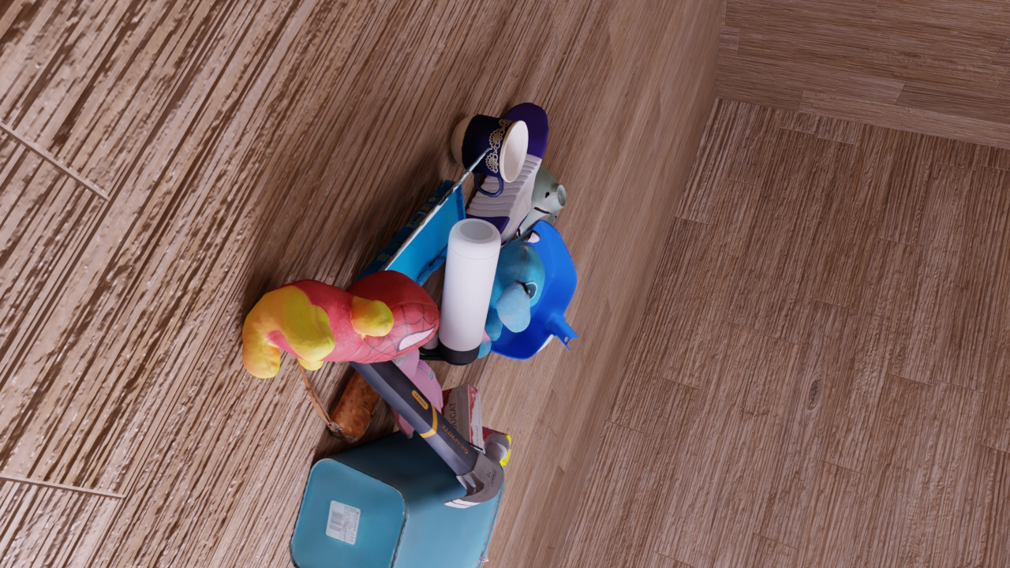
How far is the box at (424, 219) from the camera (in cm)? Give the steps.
Edges: (473, 165), (377, 272)
Actual span across the line of sight: about 18.6 cm
Span in pixels = sqrt((473 - 377)^2 + (272 - 165)^2) = 144 px
Focal length: about 720 px
Distance from the camera = focal length * actual span / span in pixels = 720 * 18.6 / 144 = 93.0 cm
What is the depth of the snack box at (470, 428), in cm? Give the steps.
Edges: (464, 384), (479, 563)
Actual span across the line of sight: about 27.9 cm
Span in pixels = sqrt((479 - 464)^2 + (563 - 384)^2) = 180 px
Distance from the camera = focal length * actual span / span in pixels = 720 * 27.9 / 180 = 111.6 cm
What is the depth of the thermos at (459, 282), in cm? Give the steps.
Edges: (482, 220), (447, 363)
Actual span across the line of sight: about 20.5 cm
Span in pixels = sqrt((482 - 447)^2 + (363 - 220)^2) = 147 px
Distance from the camera = focal length * actual span / span in pixels = 720 * 20.5 / 147 = 100.4 cm
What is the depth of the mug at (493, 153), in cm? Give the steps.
Edges: (489, 116), (489, 196)
Actual span across the line of sight: about 11.3 cm
Span in pixels = 196 - 116 = 80 px
Distance from the camera = focal length * actual span / span in pixels = 720 * 11.3 / 80 = 101.7 cm
